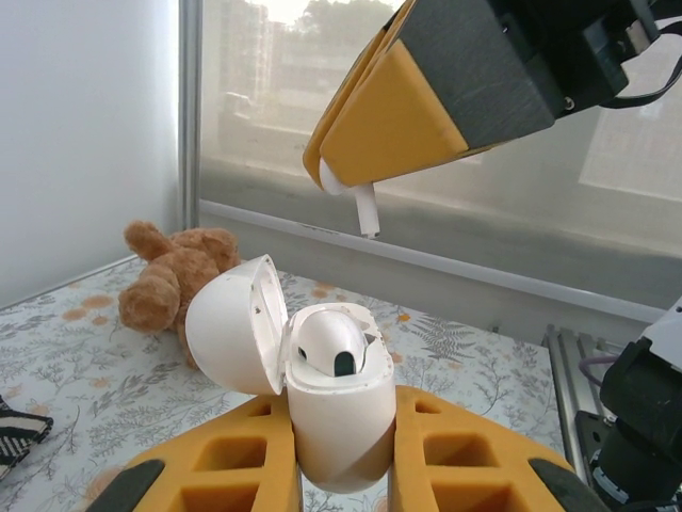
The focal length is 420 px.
At what distance from the camera does the brown plush teddy bear at [171, 280] appear? Use cm. -> Around 50.6 centimeters.
how far the brown plush teddy bear at [171, 280] from the white egg-shaped plastic charging case at [339, 432]
Use cm. -> Around 47.9 centimeters.
Kindly provide the distance between pixel [413, 410] and pixel [646, 234]. Use cm. -> Around 76.7 centimeters.
Looking at this photo, what's the depth of the white egg-shaped plastic charging case at [339, 432]? Use cm. -> Around 7.0 centimeters.
Which is closest to the camera between pixel [369, 335] and pixel [85, 212]? -> Pixel [369, 335].
Is pixel [313, 494] in front of pixel [252, 49], as seen from the camera? -> Yes.
